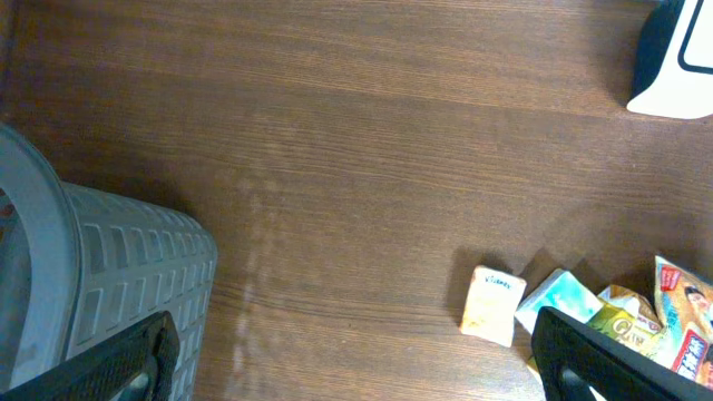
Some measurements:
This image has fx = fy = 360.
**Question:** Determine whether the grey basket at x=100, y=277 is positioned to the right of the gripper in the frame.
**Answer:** nope

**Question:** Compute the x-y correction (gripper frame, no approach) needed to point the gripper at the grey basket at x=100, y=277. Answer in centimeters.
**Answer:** 14.6 centimeters to the left / 5.7 centimeters down

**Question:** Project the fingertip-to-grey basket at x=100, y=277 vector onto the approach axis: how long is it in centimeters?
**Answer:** 9.3 centimeters

